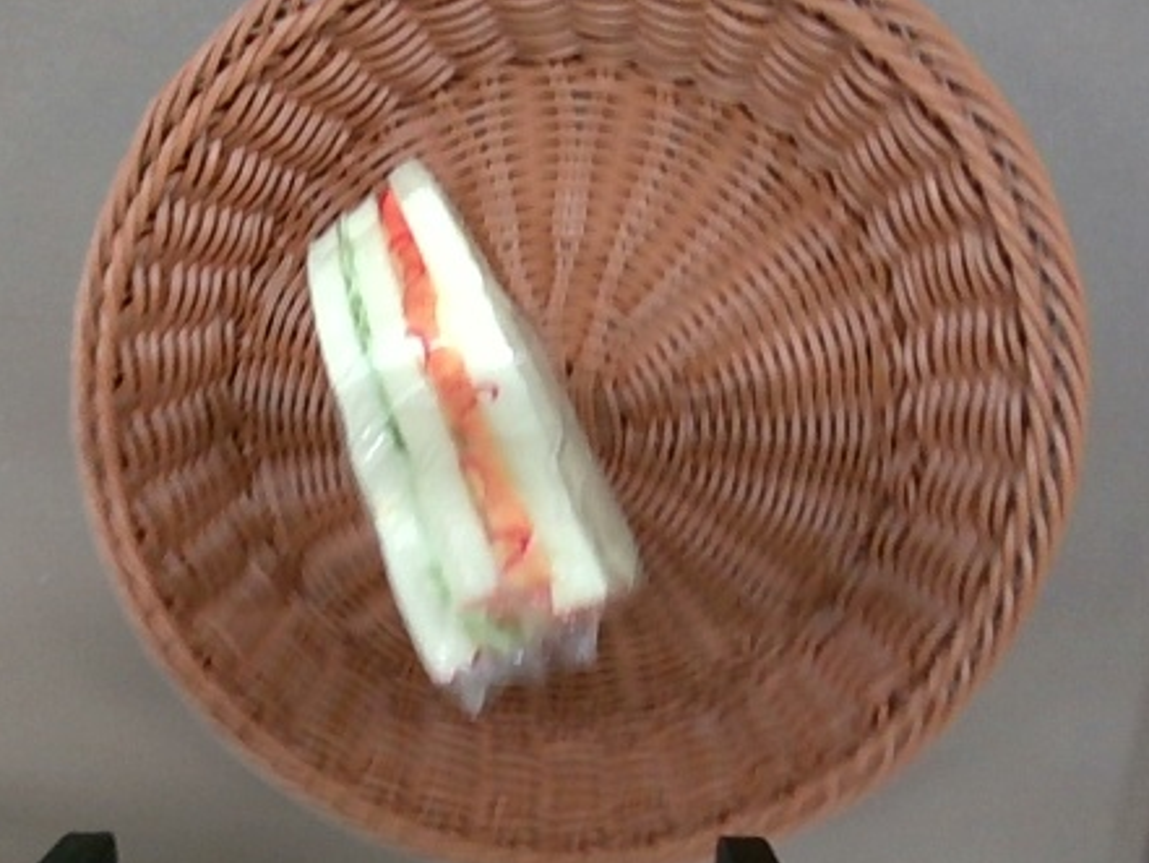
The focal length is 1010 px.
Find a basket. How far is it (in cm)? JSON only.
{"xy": [855, 384], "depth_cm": 32.3}
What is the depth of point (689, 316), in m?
0.319
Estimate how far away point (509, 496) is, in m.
0.239
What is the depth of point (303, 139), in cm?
30.0
